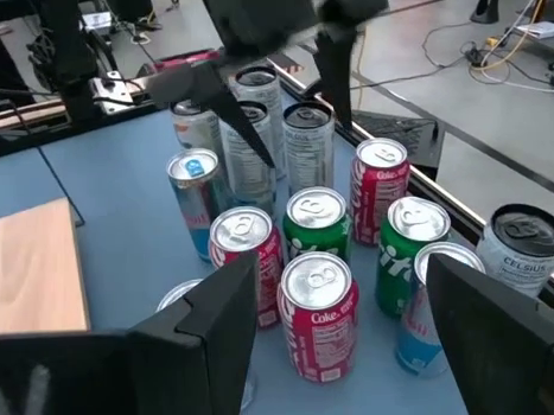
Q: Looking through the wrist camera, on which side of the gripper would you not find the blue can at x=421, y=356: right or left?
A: left
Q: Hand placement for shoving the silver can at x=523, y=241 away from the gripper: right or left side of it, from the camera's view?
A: left
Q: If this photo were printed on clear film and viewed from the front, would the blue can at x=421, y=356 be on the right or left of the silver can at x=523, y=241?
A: left
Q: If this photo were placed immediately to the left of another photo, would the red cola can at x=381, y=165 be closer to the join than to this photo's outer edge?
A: yes
